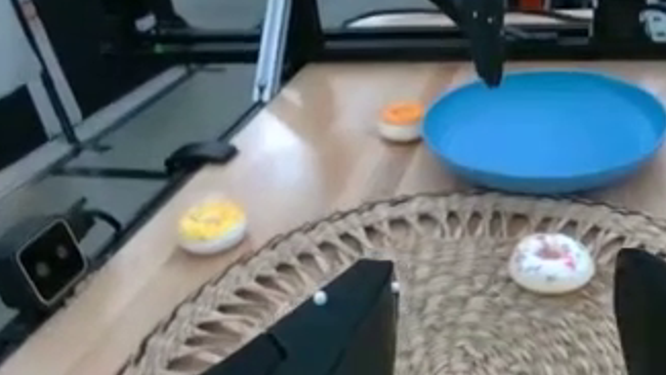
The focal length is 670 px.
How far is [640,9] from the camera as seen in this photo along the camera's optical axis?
64.5 centimetres

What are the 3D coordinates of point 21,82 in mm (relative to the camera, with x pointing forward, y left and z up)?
(2782, 1171, 404)

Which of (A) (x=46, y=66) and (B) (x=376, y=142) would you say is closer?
(B) (x=376, y=142)

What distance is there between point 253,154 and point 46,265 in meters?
0.21

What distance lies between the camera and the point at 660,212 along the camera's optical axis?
424 mm

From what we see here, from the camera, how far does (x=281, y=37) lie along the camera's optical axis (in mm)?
735

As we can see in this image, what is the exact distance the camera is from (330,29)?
0.83 m

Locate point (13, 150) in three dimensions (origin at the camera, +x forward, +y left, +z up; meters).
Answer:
(2.755, 1.184, 0.143)

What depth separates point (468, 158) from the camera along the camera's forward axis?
51.9 centimetres

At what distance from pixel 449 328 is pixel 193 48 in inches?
24.66

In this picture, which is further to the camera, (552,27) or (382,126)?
(552,27)

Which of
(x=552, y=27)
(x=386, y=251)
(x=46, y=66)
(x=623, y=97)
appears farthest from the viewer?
(x=46, y=66)

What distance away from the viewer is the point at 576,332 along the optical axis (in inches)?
13.28

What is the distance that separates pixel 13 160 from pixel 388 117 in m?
2.49

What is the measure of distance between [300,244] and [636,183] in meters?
0.24

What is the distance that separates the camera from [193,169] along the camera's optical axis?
595mm

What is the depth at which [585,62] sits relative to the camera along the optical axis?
680 millimetres

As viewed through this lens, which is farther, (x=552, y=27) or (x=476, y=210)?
(x=552, y=27)

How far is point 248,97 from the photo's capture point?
71.9 cm

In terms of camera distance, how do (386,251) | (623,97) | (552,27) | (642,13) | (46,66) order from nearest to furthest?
1. (386,251)
2. (623,97)
3. (642,13)
4. (552,27)
5. (46,66)

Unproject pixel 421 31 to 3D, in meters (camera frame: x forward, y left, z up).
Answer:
(0.772, -0.105, 0.182)

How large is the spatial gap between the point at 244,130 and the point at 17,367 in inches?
12.03

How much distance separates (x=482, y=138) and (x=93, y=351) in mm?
321
